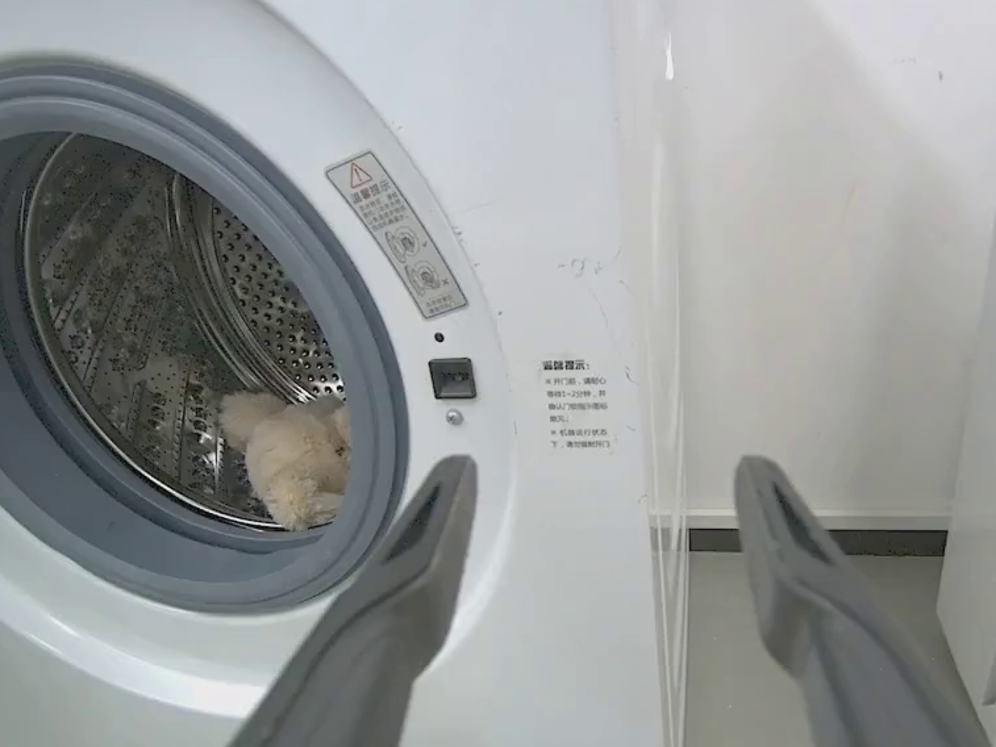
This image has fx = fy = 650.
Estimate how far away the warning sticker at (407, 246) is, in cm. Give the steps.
Actual size ~ 8.3 cm
Opposite edges: (347, 159), (451, 311)
Size in the image = sqrt((451 - 347)**2 + (311 - 159)**2) = 184 px
Depth = focal length * actual size / size in the image = 650 * 8.3 / 184 = 29.3 cm
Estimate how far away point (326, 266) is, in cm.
32.2
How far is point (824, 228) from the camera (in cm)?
75.4
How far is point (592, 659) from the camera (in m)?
0.388
